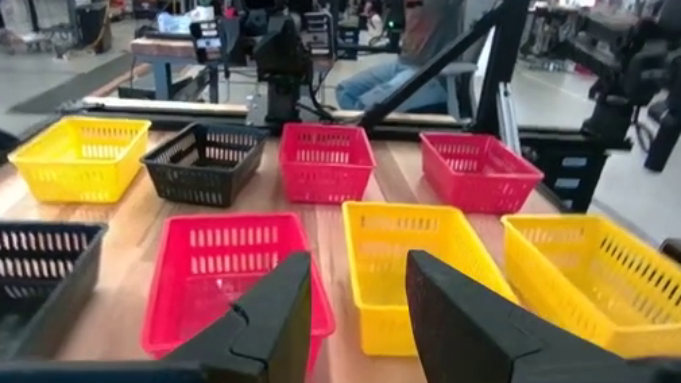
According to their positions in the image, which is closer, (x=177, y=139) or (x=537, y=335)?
(x=537, y=335)

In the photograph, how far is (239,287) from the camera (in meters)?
0.37

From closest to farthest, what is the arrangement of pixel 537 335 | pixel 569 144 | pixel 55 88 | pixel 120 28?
1. pixel 537 335
2. pixel 569 144
3. pixel 55 88
4. pixel 120 28

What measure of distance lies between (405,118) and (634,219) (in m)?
1.96

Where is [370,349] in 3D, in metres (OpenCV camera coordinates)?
(0.021, 0.114, 0.312)

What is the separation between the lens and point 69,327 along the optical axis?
1.004 feet

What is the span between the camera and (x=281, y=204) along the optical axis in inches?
20.58

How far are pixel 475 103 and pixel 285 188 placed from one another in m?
0.44

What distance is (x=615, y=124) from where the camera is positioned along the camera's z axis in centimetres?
80.1

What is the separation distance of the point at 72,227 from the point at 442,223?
0.33 metres

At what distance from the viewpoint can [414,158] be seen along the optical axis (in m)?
0.70

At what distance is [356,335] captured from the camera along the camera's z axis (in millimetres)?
335

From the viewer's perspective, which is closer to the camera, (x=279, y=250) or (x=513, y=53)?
(x=279, y=250)

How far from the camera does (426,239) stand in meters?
0.42

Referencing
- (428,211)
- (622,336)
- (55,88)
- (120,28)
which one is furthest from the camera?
(120,28)

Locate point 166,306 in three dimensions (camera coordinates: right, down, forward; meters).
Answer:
(-0.119, 0.079, 0.292)

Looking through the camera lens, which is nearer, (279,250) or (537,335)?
(537,335)

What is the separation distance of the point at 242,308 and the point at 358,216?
340 mm

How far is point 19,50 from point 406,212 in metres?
4.86

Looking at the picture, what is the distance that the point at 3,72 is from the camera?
337.7 cm

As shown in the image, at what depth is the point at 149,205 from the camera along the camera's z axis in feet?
1.61

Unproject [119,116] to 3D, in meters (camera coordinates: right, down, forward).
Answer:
(-0.389, -0.131, 0.753)

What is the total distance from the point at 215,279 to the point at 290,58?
357 millimetres
